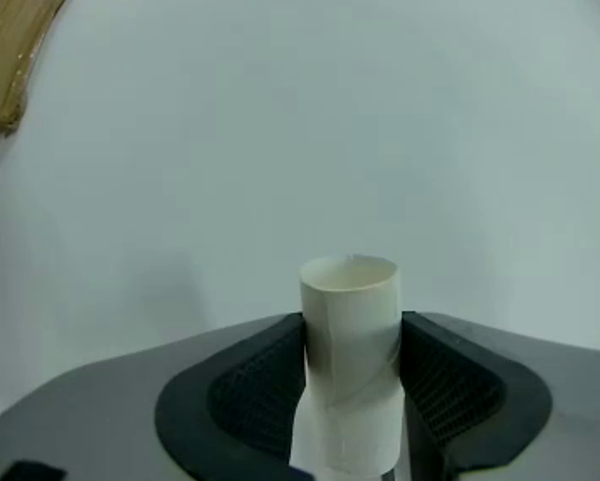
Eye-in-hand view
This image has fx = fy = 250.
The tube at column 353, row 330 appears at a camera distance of 3.4 inches.
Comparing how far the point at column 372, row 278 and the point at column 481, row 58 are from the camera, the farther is the point at column 481, row 58.
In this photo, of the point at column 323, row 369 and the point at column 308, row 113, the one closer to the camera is the point at column 323, row 369.
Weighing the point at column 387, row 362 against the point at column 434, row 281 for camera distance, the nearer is the point at column 387, row 362.
